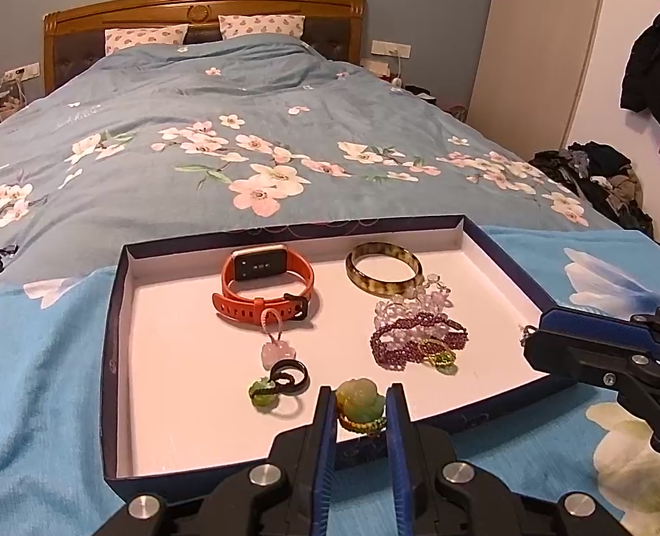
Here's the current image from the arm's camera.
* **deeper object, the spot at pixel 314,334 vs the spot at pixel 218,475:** The spot at pixel 314,334.
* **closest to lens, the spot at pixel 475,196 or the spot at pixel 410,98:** The spot at pixel 475,196.
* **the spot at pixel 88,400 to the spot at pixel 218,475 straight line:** 102 mm.
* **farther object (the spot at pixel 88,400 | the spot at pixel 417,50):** The spot at pixel 417,50.
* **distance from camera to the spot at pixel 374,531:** 155 mm.
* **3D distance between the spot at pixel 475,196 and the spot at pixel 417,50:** 1981 mm.
